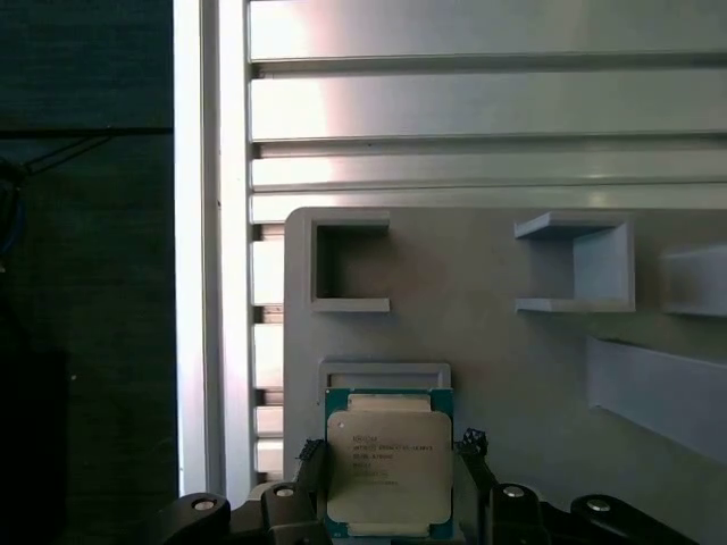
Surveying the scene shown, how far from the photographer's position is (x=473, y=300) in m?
0.209

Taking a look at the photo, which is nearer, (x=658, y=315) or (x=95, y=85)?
(x=658, y=315)

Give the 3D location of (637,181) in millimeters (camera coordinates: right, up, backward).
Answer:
(134, 47, -217)

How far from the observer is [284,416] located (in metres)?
0.209

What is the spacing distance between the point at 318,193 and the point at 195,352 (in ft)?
0.319

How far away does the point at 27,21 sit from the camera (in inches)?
43.17

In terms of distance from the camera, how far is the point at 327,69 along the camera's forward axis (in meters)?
0.224

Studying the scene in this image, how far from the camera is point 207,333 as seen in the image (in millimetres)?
218

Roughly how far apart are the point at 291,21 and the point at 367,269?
0.129 meters

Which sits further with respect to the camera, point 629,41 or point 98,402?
point 98,402

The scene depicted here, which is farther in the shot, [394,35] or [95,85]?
[95,85]

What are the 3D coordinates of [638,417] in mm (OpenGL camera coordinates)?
(107, -54, -173)

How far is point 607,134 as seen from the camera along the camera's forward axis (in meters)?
0.217

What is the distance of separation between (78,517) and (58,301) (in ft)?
1.684

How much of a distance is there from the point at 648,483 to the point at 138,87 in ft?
4.071

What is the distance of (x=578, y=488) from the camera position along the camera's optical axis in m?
0.207

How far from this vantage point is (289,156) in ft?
0.727
